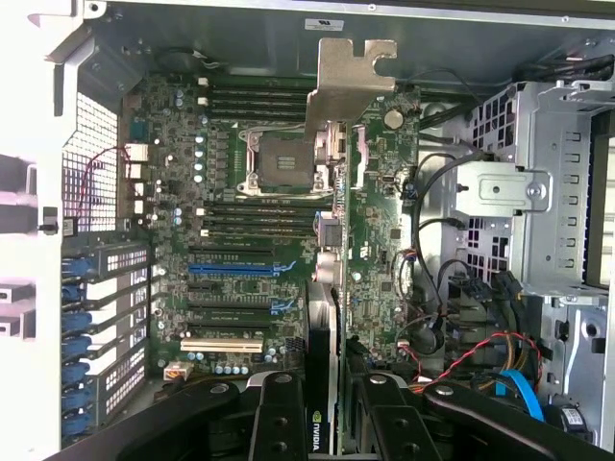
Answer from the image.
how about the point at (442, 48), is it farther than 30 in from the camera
nope
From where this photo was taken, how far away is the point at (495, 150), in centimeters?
It's about 37 cm away.
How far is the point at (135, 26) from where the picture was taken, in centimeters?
29 cm or so.
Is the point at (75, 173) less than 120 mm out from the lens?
nope
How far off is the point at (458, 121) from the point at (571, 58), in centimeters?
About 12 cm, straight-line.
